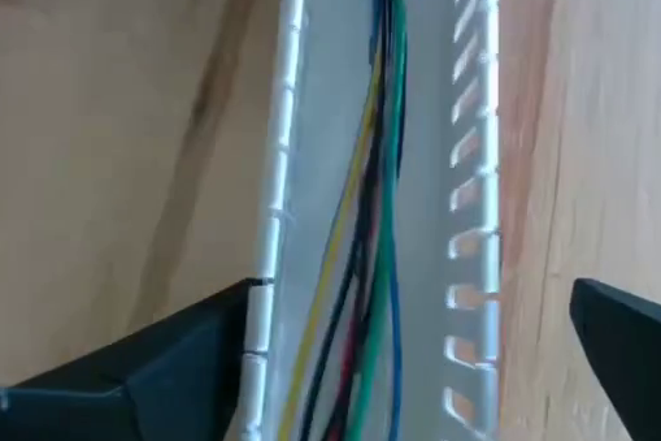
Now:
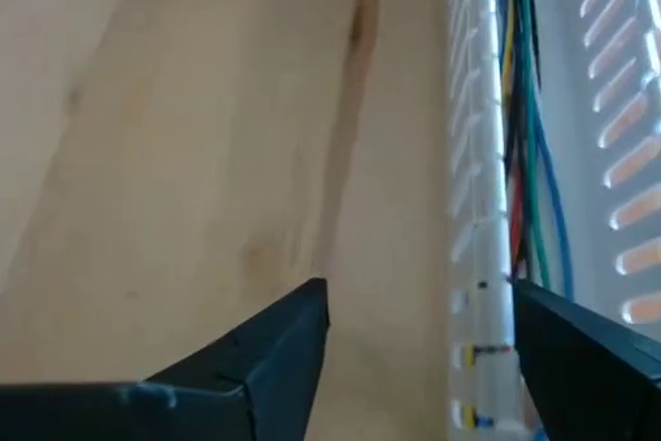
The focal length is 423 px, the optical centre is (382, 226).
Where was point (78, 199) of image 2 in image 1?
out of view
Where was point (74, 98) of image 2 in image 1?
out of view
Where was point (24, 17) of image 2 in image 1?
out of view
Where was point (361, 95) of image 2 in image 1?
[204, 183]
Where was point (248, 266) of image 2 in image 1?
hidden
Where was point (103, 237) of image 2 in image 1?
out of view
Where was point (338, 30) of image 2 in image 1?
[188, 91]
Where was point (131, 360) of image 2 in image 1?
out of view
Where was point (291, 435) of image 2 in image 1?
on the gripper
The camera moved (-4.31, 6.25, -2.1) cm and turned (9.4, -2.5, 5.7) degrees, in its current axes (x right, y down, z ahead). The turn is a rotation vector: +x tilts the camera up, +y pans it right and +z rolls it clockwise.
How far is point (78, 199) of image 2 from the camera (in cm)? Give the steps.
Match in image 1: out of view, so can't triangulate
Depth by eye ~ 13.6 cm
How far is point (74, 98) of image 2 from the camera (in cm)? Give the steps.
Match in image 1: out of view, so can't triangulate
Depth by eye ~ 14.8 cm
